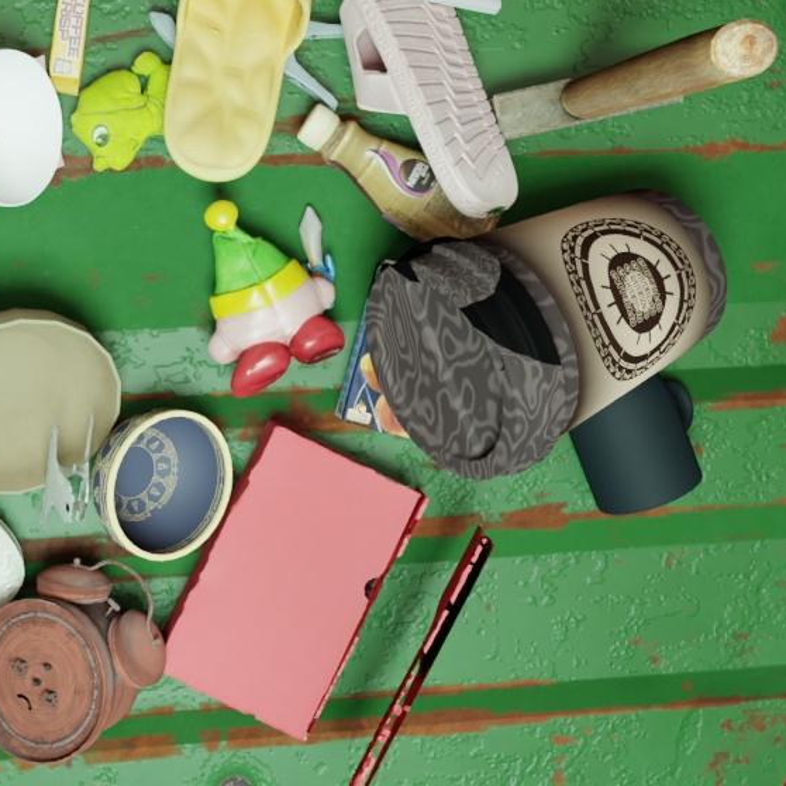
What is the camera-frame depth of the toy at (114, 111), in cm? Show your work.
Opposite edges: (153, 52), (96, 171)
Real size parallel to the image plane: about 10.1 cm
Size in the image = sqrt((153 - 96)^2 + (171 - 52)^2) = 132 px
Focal length: about 1290 px
Depth = focal length * real size / size in the image = 1290 * 10.1 / 132 = 98.7 cm
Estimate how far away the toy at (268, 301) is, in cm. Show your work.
Opposite edges: (236, 205), (236, 396)
Real size parallel to the image plane: about 14.5 cm
Size in the image = 396 - 205 = 191 px
Depth = focal length * real size / size in the image = 1290 * 14.5 / 191 = 97.9 cm
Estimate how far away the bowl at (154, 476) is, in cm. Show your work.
Opposite edges: (162, 410), (162, 561)
Real size parallel to the image plane: about 11.4 cm
Size in the image = 561 - 410 = 151 px
Depth = focal length * real size / size in the image = 1290 * 11.4 / 151 = 97.4 cm
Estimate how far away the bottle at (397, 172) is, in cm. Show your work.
Opposite edges: (312, 105), (471, 237)
Real size parallel to the image plane: about 16.0 cm
Size in the image = sqrt((471 - 312)^2 + (237 - 105)^2) = 207 px
Depth = focal length * real size / size in the image = 1290 * 16.0 / 207 = 99.7 cm
